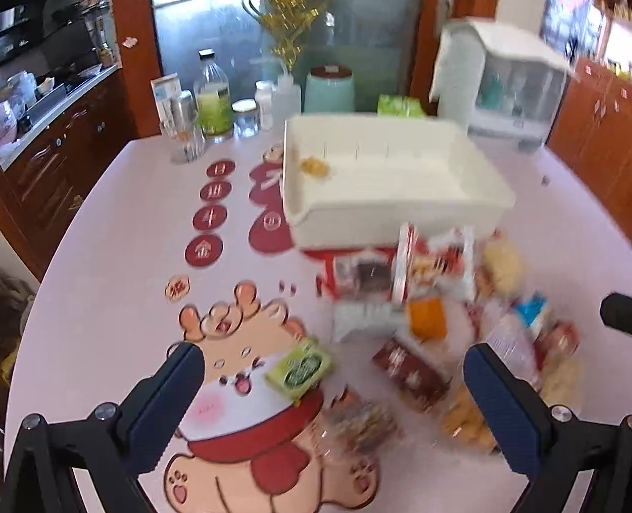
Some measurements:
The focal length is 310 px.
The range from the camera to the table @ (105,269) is 384 mm.
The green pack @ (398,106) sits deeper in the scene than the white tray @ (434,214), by 215 mm.
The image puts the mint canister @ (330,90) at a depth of 551 mm.
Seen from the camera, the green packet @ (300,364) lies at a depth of 288 mm.
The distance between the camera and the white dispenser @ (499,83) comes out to 470 mm.
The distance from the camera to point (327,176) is 514 mm.
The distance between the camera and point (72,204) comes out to 1191 mm.
